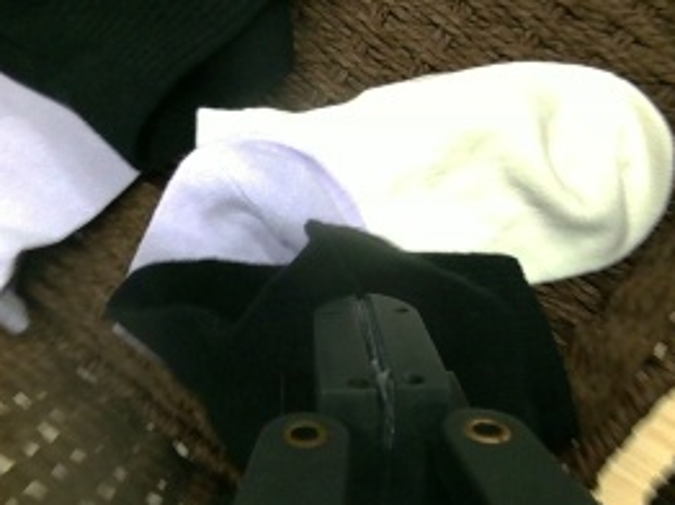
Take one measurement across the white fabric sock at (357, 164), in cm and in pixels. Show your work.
Actual span: about 16.5 cm
Edge pixels: (188, 158), (672, 177)
Span in the image = sqrt((672 - 188)^2 + (177 - 158)^2) = 484 px
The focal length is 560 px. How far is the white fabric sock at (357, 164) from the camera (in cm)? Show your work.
Distance = focal length * actual span / span in the image = 560 * 16.5 / 484 = 19.1 cm
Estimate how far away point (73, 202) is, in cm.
21.2
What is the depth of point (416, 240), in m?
0.203
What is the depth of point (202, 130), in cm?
19.3
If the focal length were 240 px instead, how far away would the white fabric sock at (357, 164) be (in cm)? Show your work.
Distance = focal length * actual span / span in the image = 240 * 16.5 / 484 = 8.2 cm
